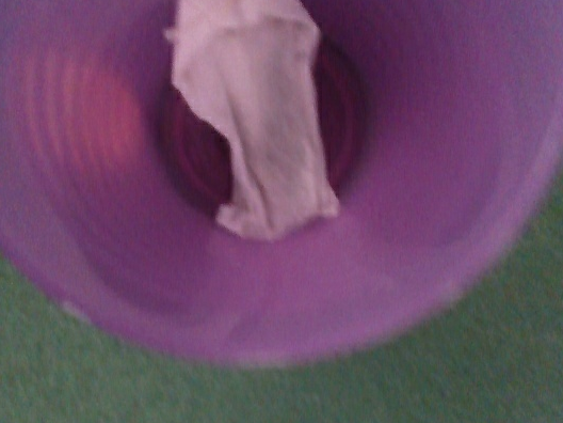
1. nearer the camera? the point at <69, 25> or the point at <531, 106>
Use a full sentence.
The point at <69, 25> and the point at <531, 106> differ in depth, and the closer of them is the point at <531, 106>.
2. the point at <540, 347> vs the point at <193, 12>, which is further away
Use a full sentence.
Of the point at <540, 347> and the point at <193, 12>, the camera is farther from the point at <540, 347>.
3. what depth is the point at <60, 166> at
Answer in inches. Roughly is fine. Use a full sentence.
The point at <60, 166> is at a depth of 4 inches.
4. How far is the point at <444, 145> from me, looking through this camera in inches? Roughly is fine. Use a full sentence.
In camera coordinates, the point at <444, 145> has a depth of 4 inches.
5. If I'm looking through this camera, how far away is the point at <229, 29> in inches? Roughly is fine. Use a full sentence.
The point at <229, 29> sits 5 inches from the camera.
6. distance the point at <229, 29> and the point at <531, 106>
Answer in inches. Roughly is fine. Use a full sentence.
The point at <531, 106> lies at a distance from the point at <229, 29> of about 3 inches.
